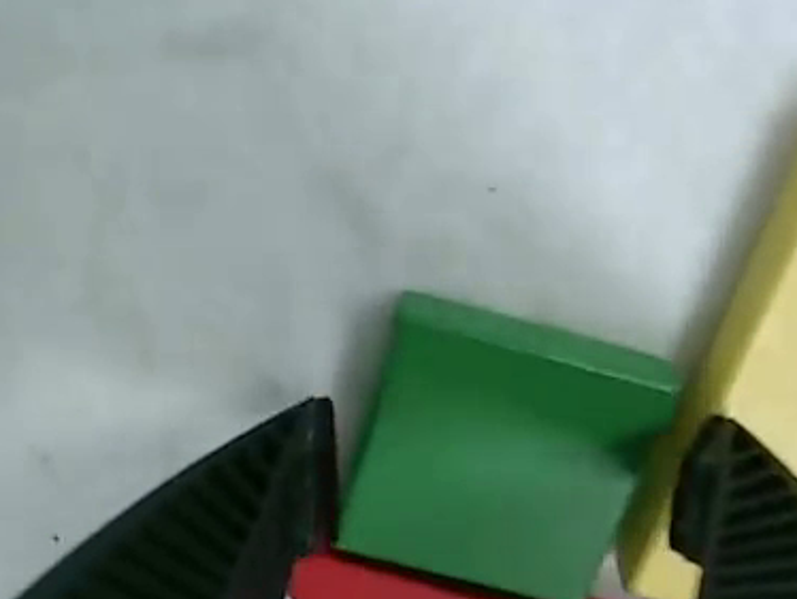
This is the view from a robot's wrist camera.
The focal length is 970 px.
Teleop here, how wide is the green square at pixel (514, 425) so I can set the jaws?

Looks like 3.4 centimeters.

